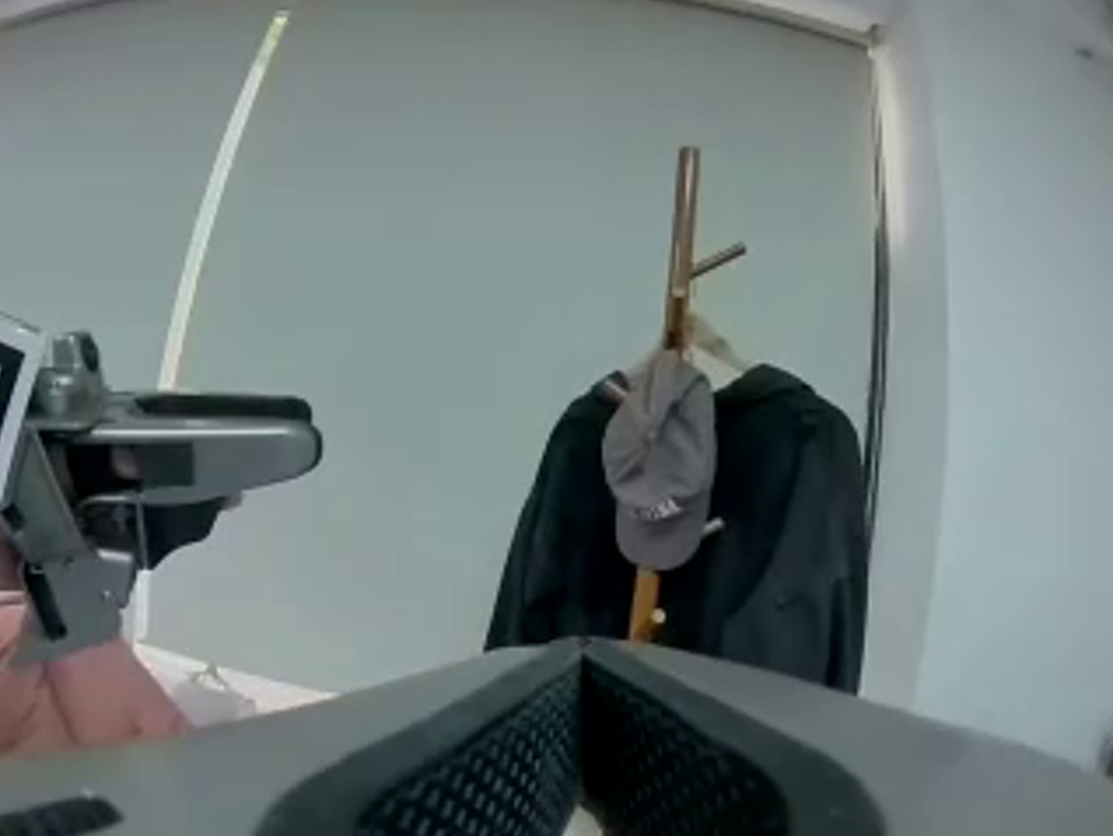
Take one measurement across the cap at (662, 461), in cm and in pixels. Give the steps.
Physical span ≈ 13.7 cm
Endpoints: (603, 461), (715, 461)
Span in the image = 715 − 603 = 112 px
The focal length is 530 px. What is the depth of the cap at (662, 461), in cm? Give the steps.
Depth = focal length × physical span / span in the image = 530 × 13.7 / 112 = 64.8 cm
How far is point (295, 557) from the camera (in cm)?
109.5
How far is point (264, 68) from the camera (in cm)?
123.4
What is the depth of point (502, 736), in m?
0.080
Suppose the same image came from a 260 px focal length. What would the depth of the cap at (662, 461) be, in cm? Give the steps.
Depth = focal length × physical span / span in the image = 260 × 13.7 / 112 = 31.8 cm
